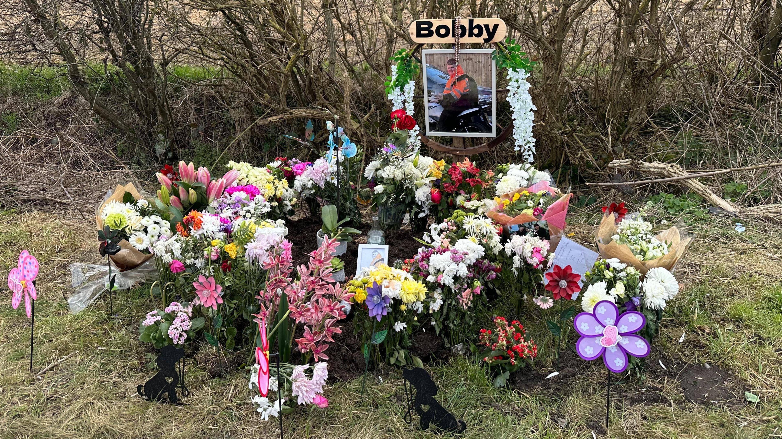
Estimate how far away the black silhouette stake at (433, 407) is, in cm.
232.2
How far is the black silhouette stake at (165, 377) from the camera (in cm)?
250.4
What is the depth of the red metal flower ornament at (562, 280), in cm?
262.1
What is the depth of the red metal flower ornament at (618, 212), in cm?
306.2
